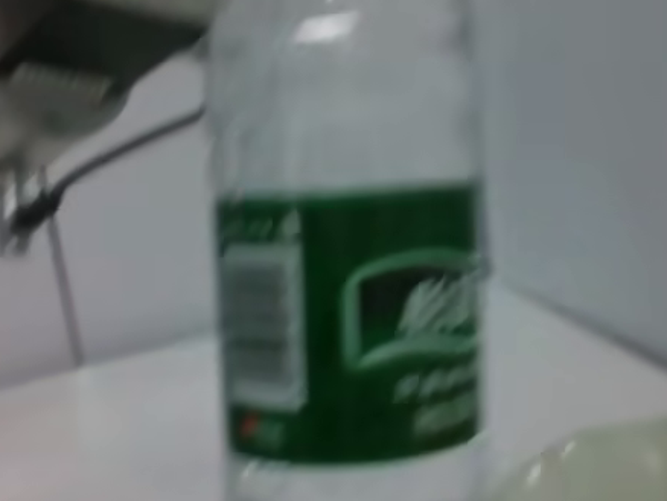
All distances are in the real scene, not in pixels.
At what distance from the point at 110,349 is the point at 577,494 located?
0.452 meters

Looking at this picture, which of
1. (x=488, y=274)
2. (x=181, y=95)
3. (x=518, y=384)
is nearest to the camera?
(x=518, y=384)

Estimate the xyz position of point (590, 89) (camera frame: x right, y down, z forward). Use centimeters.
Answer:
(18.0, -11.3, 63.9)

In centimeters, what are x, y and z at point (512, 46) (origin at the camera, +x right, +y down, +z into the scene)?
(14.2, -16.2, 72.3)

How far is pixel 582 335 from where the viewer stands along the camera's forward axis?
0.672 meters

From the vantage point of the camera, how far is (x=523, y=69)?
715 mm

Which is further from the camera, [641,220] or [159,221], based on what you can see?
[159,221]

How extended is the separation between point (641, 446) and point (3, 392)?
1.560 ft

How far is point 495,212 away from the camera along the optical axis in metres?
0.805

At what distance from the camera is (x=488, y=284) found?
80.1 centimetres

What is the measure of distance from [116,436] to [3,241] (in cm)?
19.3

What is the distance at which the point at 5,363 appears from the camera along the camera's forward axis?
2.414 ft

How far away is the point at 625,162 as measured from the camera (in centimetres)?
61.8

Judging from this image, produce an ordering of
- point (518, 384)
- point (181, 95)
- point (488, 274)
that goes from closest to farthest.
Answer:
point (518, 384) → point (181, 95) → point (488, 274)

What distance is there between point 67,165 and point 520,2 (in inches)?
14.34

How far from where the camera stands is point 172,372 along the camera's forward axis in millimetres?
698

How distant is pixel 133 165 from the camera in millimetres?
720

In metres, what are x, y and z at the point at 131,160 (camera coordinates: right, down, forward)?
(-0.155, -0.069, 0.718)

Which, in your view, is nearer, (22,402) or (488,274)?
(22,402)

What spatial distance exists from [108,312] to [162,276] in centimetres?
5.0

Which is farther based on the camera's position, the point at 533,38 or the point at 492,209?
the point at 492,209

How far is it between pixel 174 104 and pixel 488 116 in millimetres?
262

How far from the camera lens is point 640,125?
59.5 cm
